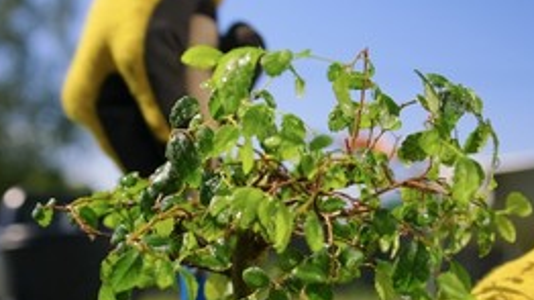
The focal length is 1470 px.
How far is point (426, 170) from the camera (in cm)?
71.1
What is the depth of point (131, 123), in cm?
97.8
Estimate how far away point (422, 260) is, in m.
0.680
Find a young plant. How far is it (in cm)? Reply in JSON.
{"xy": [304, 203], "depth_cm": 69.8}
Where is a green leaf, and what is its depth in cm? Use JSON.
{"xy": [233, 80], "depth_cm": 66.3}
